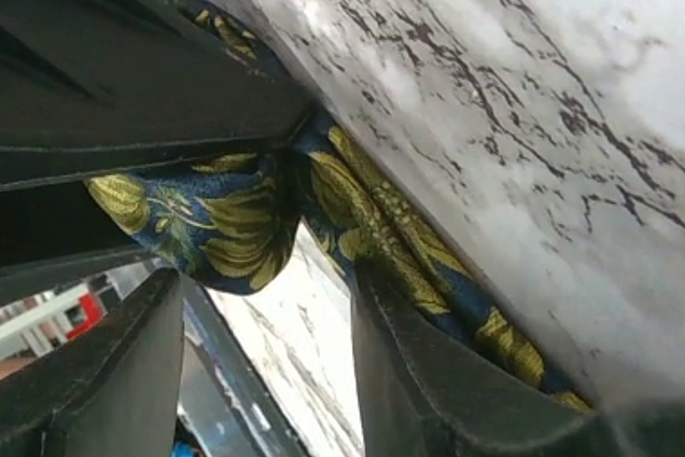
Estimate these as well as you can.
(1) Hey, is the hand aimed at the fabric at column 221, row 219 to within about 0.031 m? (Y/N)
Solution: Y
